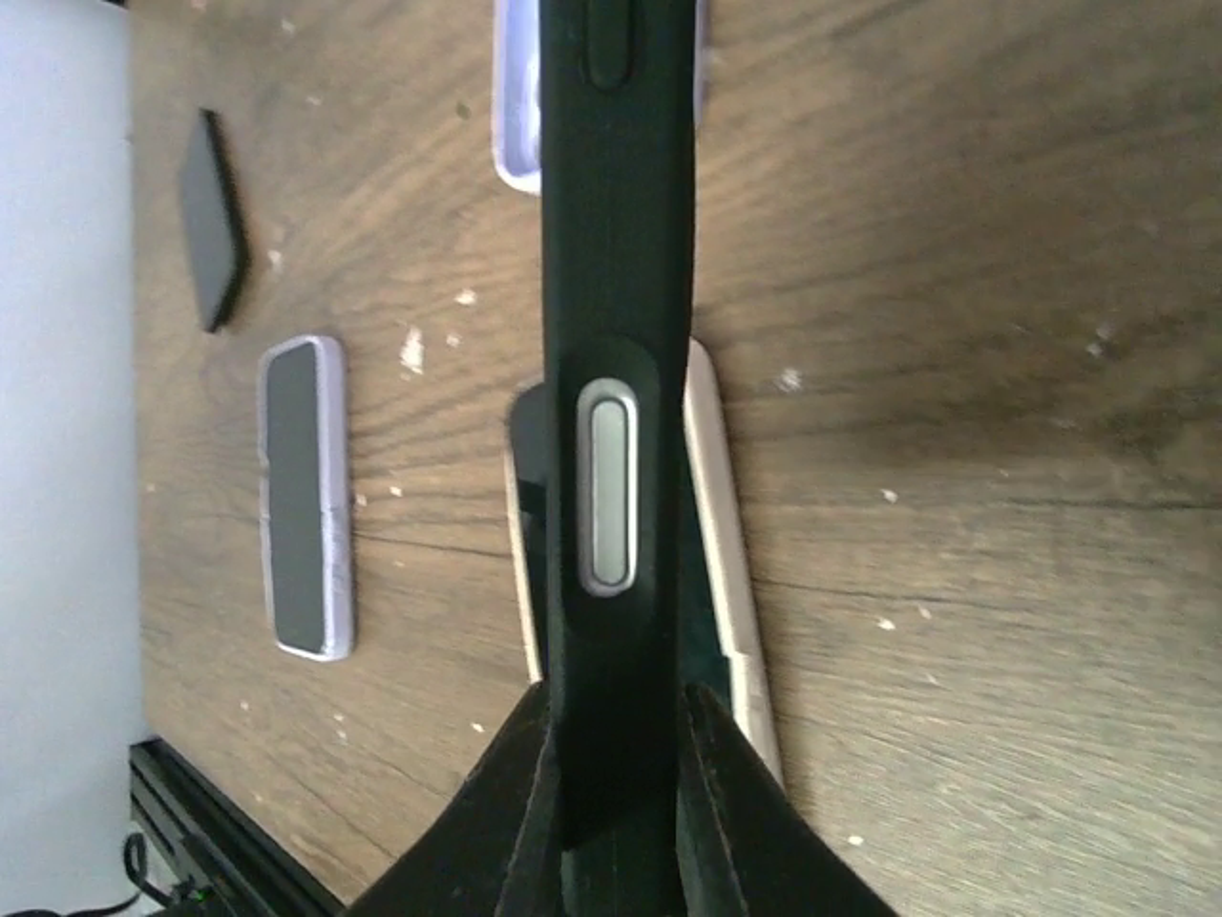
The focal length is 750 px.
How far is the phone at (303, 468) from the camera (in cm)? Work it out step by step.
Actual span: about 15.2 cm
Endpoints: (299, 337), (310, 658)
Span in pixels = sqrt((310 - 299)^2 + (658 - 337)^2) = 321 px
Distance = focal length * actual span / span in pixels = 750 * 15.2 / 321 = 35.5 cm
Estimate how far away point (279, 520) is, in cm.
37.4
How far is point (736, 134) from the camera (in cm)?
18.3
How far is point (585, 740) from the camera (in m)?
0.072
